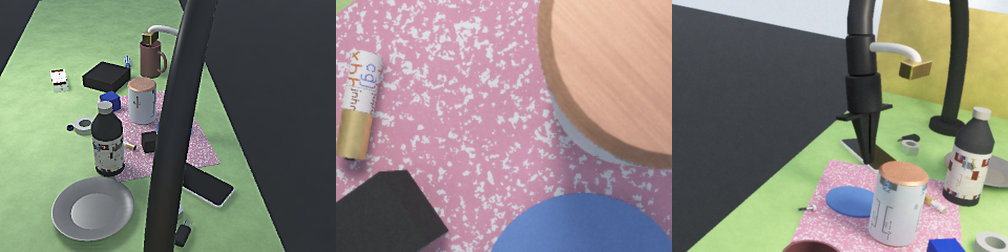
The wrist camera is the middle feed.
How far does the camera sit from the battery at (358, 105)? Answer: 238 mm
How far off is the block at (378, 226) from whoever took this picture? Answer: 210 mm
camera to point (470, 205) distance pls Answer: 242 mm
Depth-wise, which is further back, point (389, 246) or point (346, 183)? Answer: point (346, 183)
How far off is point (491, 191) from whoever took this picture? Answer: 241 mm
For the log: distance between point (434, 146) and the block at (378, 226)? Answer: 52 mm
